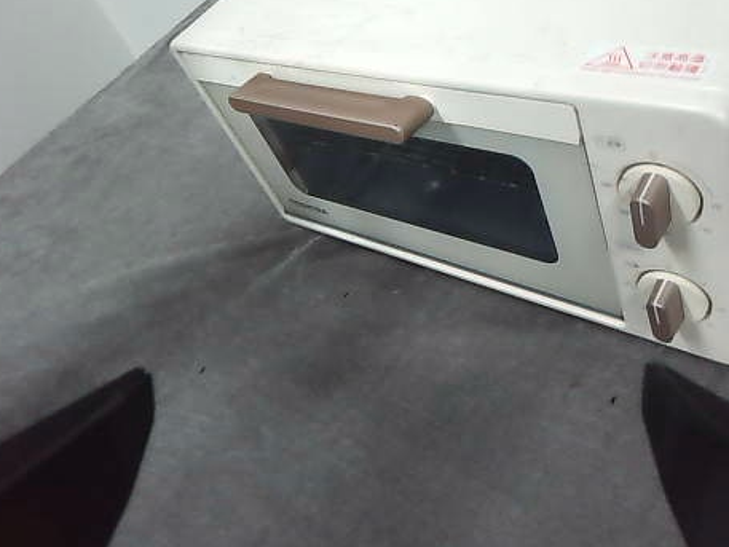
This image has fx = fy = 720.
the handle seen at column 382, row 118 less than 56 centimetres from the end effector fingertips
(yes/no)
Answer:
yes
